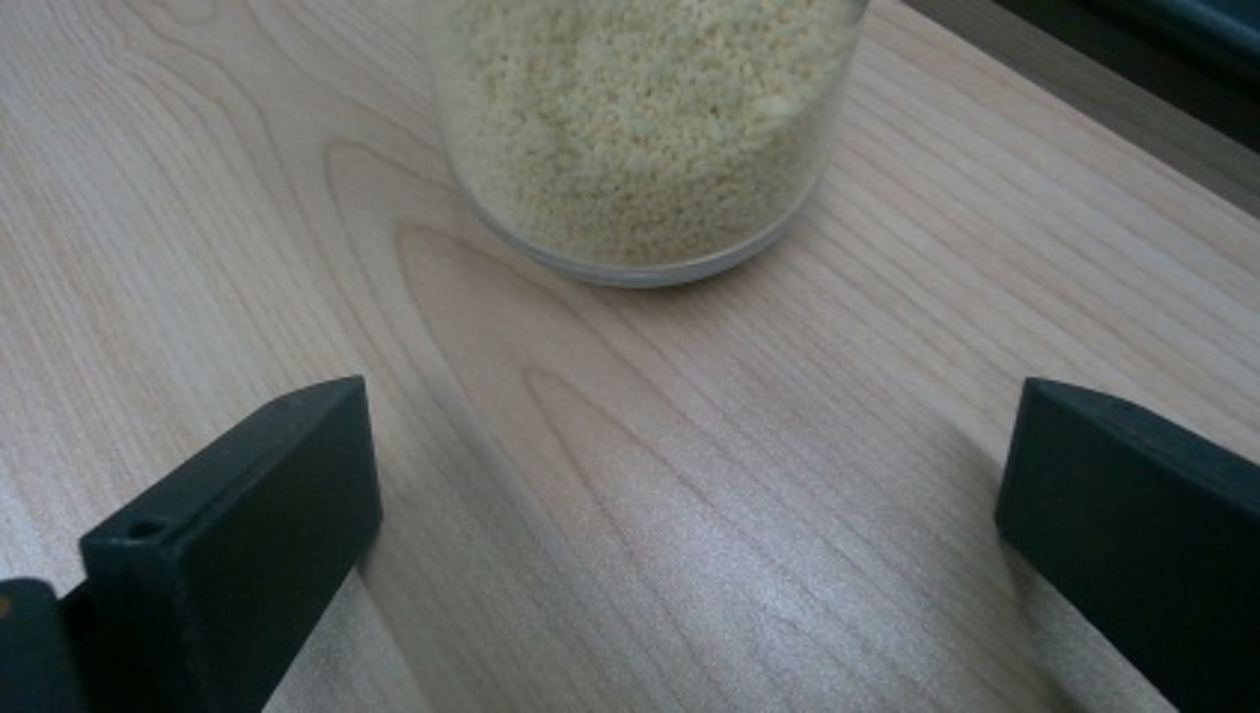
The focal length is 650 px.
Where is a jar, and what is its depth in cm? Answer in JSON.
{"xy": [640, 135], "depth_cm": 9.2}
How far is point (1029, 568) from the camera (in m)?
0.102
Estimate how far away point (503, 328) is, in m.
0.121
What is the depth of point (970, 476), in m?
0.109
